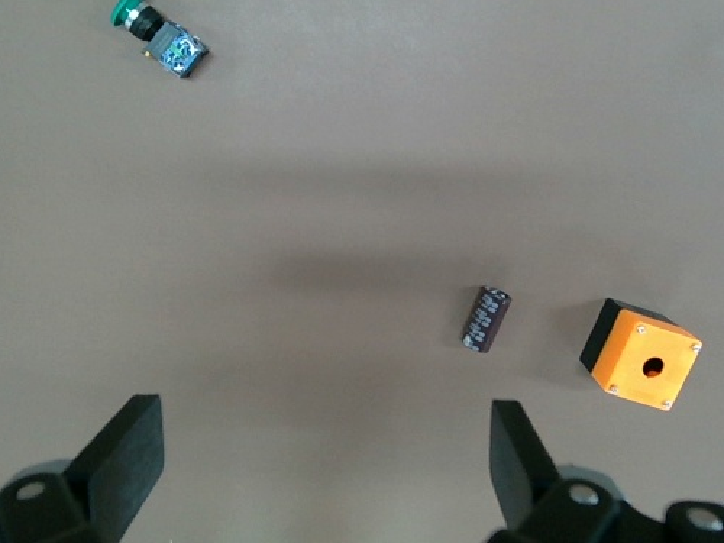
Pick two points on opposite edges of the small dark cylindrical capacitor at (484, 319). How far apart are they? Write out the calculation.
Actual span: about 6.6 cm
Edges: (472, 349), (497, 289)
Span in the image = sqrt((497 - 472)^2 + (349 - 289)^2) = 65 px
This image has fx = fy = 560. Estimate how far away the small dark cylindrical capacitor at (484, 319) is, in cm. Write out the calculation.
Depth = focal length * actual span / span in the image = 560 * 6.6 / 65 = 56.9 cm
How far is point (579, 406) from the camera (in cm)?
60.8
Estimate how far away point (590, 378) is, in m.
0.601
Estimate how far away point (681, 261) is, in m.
0.576
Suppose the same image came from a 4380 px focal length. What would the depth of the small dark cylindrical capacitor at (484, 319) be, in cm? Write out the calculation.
Depth = focal length * actual span / span in the image = 4380 * 6.6 / 65 = 444.7 cm
